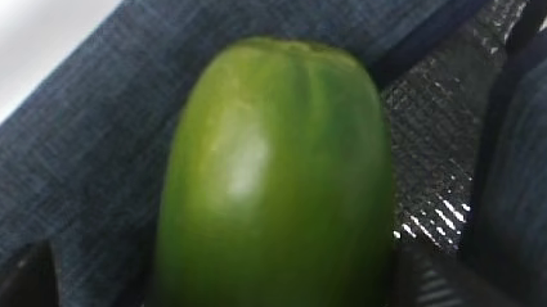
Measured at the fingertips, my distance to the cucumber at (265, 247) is 1.7 cm.
